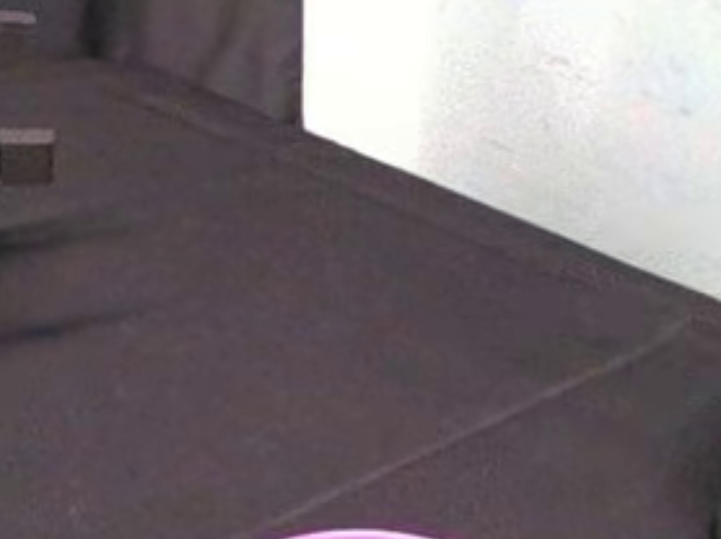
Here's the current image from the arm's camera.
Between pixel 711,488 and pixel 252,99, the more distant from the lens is pixel 252,99.
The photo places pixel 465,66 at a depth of 0.973 m.
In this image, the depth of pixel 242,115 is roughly 0.716 m.
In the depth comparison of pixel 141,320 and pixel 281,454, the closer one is pixel 281,454.
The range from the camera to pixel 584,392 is 0.391 m.
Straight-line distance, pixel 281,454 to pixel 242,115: 0.414 m.
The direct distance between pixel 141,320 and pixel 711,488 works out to 0.232 m.
